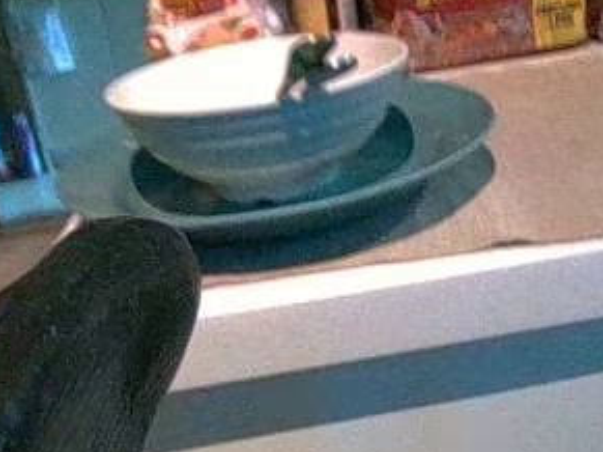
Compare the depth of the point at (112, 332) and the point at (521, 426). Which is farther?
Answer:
the point at (521, 426)
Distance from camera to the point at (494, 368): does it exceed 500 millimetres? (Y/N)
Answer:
N
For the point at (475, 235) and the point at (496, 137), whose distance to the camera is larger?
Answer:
the point at (496, 137)
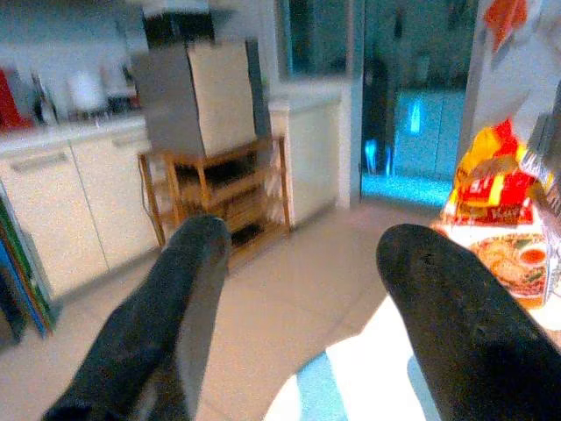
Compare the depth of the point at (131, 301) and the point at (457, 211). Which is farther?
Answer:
the point at (457, 211)
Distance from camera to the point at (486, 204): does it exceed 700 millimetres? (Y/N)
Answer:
N
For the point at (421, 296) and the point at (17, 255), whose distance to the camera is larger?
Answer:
the point at (17, 255)
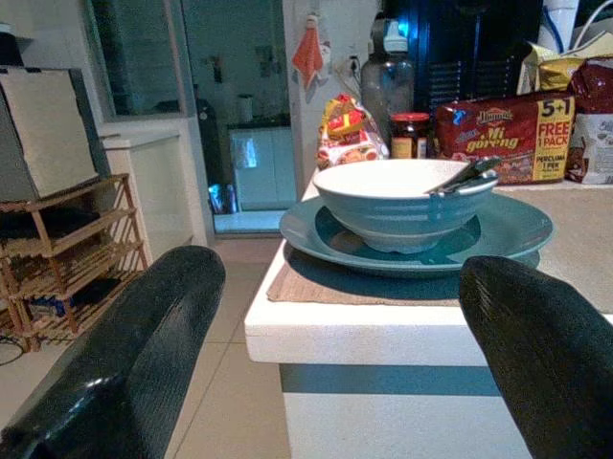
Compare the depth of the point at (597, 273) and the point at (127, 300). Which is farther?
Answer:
the point at (597, 273)
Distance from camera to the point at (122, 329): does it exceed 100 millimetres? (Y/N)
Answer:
N
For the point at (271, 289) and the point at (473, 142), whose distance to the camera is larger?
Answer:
the point at (473, 142)
